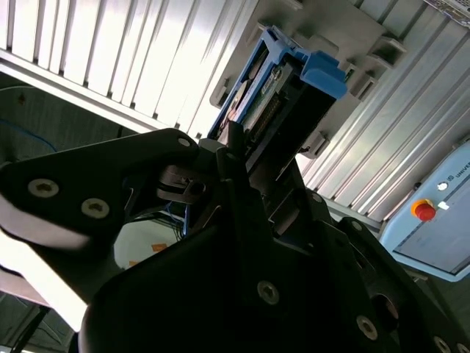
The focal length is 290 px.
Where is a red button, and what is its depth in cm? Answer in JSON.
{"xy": [424, 211], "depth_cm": 48.3}
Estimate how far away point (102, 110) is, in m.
0.485
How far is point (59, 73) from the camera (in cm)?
46.1
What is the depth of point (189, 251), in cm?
7.6
